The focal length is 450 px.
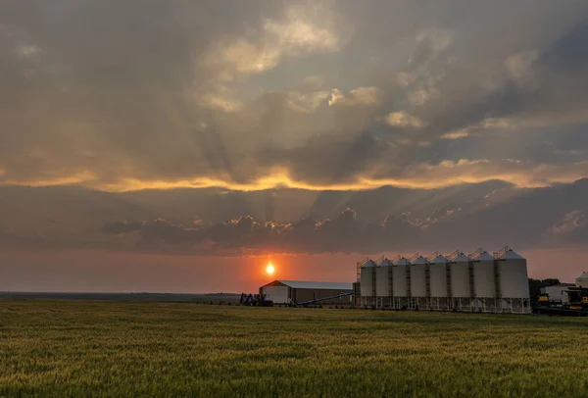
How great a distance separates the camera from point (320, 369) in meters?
17.5

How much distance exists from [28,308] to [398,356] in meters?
76.1

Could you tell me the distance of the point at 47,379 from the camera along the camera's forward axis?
15.4 m

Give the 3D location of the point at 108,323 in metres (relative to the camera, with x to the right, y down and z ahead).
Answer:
(-17.74, 11.84, 43.25)

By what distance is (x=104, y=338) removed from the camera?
95.8ft

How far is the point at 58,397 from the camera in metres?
12.7

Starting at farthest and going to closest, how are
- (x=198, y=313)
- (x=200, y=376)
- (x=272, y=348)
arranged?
(x=198, y=313), (x=272, y=348), (x=200, y=376)

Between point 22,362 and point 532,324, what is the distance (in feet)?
153

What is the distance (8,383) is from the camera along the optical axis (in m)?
14.7

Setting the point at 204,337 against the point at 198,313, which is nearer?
the point at 204,337

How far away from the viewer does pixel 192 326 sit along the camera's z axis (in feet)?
129

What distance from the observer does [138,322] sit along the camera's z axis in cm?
4525

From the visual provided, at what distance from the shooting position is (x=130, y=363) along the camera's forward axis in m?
19.2

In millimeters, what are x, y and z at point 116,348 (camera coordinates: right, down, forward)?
(-9592, 8059, 24422)

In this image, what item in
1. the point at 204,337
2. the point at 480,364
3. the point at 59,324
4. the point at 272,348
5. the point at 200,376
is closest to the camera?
the point at 200,376

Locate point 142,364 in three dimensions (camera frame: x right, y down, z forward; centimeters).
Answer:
(-631, 688, 1888)

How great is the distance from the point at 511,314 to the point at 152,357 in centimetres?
7319

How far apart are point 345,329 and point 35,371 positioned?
24.8m

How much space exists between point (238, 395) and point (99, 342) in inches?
694

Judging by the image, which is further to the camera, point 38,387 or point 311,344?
point 311,344

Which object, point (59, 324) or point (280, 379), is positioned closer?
point (280, 379)

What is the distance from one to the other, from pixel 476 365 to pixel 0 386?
17862 mm

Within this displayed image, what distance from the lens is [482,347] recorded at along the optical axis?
85.1 feet
